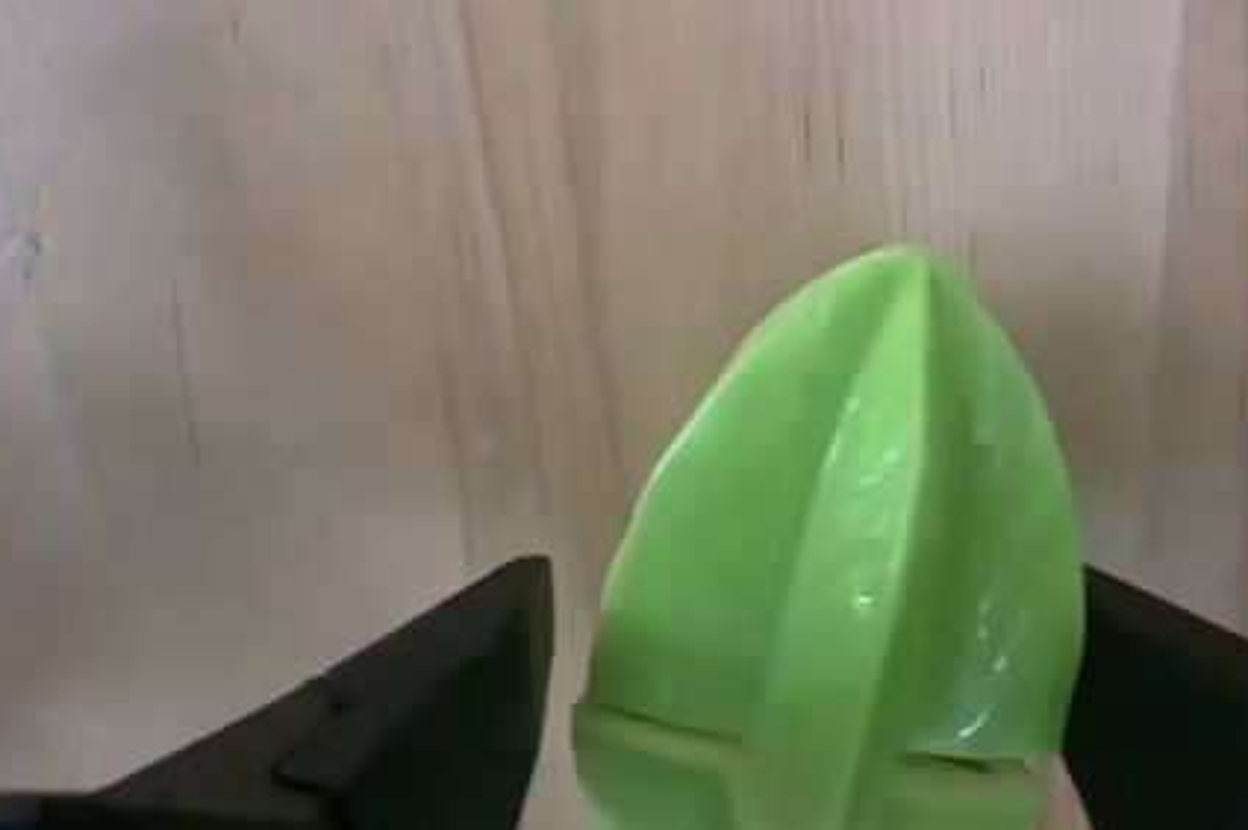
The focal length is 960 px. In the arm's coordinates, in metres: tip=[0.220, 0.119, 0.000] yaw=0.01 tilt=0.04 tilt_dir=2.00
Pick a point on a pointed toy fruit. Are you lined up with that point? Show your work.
Pointed toy fruit: at (837, 596)
Spot straight below the gripper: (813, 608)
Error right in the picture: about 0.000 m
Error up in the picture: about 0.013 m
Picture right, in the arm's axes = (cos(yaw), sin(yaw)) = (cos(0.01), sin(0.01)) = (1.000, 0.010)
Picture up, in the arm's axes = (-sin(yaw), cos(yaw)) = (-0.010, 1.000)
Move = error right * picture right + error up * picture up = 0.000 * (1.000, 0.010) + 0.013 * (-0.010, 1.000) = (0.000, 0.013) m
Goal = tip + move = (0.220, 0.119) + (0.000, 0.013) = (0.220, 0.132) m
Distance to move = sqrt(0.000^2 + 0.013^2) = 0.013 m
Lined up (within 0.02 m)? 0.013 < 0.02, so yes
